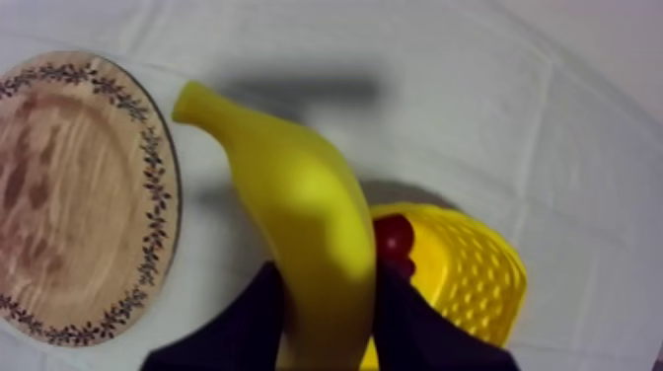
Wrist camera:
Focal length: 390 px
Operator: What is the true 3D distance from the yellow basket seen at (465, 266) to the spot at pixel (61, 351)? Reply in plain English.
Robot: The distance is about 0.444 m.
Operator: Give me the direct distance from the spot at pixel (150, 296) to the spot at pixel (459, 159). Reply in plain English.
Robot: Estimated: 0.333 m.
Operator: Can you see whether the spot at pixel (150, 296) or the spot at pixel (459, 159) is farther from the camera? Reply in plain English.
Robot: The spot at pixel (459, 159) is further away.
Operator: Let me know the depth of the yellow basket seen at (465, 266). Reply in plain English.
Robot: About 0.361 m from the camera.
Operator: How far does the spot at pixel (53, 331) lie from the point of view of this shot? Reply in plain English.
Robot: The depth is 0.299 m.
